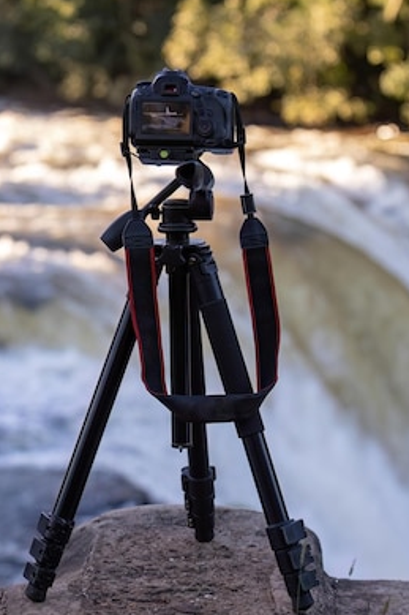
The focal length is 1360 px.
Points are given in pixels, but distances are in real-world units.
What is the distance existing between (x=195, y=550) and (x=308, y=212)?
6.38 meters

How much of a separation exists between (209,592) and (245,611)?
101 millimetres

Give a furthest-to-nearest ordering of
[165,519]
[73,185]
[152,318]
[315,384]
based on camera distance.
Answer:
1. [73,185]
2. [315,384]
3. [165,519]
4. [152,318]

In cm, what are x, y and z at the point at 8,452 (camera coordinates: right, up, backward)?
(-73, -54, -505)

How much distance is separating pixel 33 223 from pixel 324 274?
1756 mm

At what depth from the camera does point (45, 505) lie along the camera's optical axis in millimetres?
4629

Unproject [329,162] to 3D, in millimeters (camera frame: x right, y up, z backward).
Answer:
(972, 1132, -10576)

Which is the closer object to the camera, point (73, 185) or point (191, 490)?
point (191, 490)

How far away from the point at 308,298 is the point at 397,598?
443 centimetres

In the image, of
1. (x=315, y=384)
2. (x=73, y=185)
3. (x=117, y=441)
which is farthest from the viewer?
(x=73, y=185)

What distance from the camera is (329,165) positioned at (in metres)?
10.3

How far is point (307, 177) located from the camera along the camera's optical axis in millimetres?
9834

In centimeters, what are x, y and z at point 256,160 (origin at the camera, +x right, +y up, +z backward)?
(43, 121, -1119)

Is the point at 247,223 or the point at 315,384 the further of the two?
the point at 315,384

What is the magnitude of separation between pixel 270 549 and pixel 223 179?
24.2 feet

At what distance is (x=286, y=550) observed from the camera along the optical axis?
2413 millimetres

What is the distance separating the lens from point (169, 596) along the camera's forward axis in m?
2.49

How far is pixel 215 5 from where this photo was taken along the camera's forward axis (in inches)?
651

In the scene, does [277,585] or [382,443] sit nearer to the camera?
[277,585]

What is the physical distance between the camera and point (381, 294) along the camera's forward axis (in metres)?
7.33

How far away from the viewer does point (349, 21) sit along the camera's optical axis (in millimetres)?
14892

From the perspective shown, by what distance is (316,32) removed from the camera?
49.0 feet

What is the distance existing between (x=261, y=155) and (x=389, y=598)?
9.20 meters
